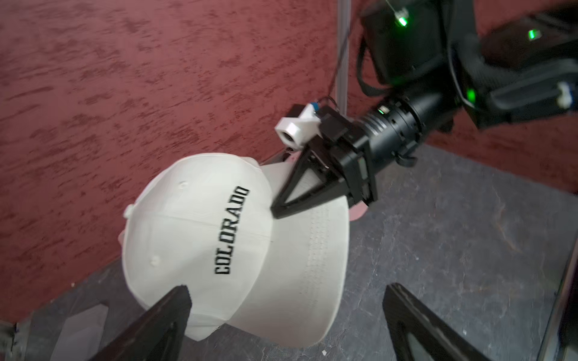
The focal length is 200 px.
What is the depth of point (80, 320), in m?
0.422
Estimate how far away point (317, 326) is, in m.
0.165
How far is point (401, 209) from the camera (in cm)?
52.1
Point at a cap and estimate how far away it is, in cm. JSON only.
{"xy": [259, 268], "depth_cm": 19.9}
